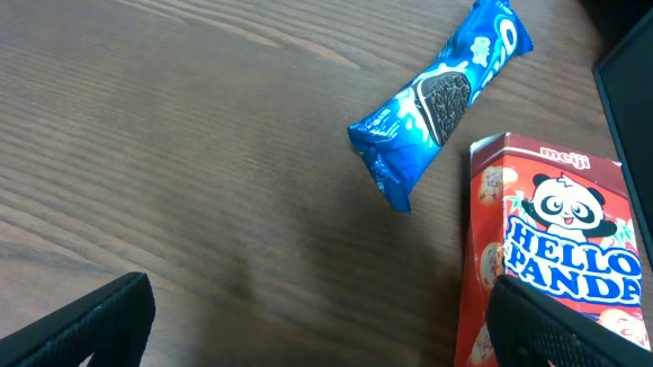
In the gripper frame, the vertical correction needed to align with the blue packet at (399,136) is 0.4 cm up.
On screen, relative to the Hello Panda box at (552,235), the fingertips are lower.
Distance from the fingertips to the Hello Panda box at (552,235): 11.9 cm.
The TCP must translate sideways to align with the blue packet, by 4.1 cm to the right.
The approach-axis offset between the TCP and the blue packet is 10.1 cm.
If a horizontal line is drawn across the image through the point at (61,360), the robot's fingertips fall above it.
